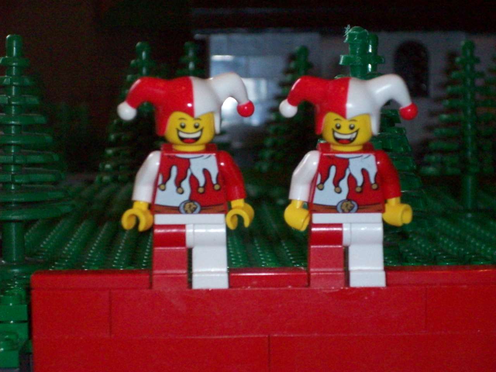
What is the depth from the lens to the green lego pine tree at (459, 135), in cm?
56.2
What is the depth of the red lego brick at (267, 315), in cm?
32.7
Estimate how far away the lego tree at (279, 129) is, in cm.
61.4
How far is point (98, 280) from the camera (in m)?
0.325
